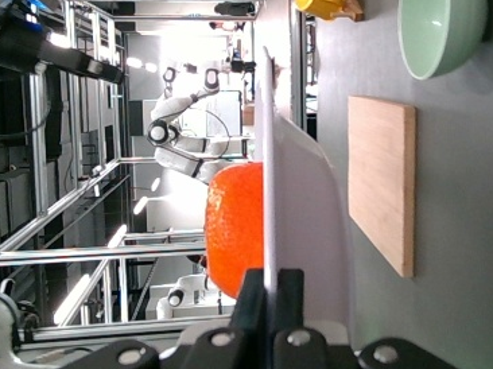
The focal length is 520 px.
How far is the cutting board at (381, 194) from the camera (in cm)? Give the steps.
Actual size: about 24.4 cm
Endpoints: (381, 100), (381, 253)
Size in pixels = 253 - 100 = 153 px
Distance = focal length * actual size / size in pixels = 520 * 24.4 / 153 = 82.9 cm
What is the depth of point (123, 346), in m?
0.115
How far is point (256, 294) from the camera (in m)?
0.144
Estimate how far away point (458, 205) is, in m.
0.580
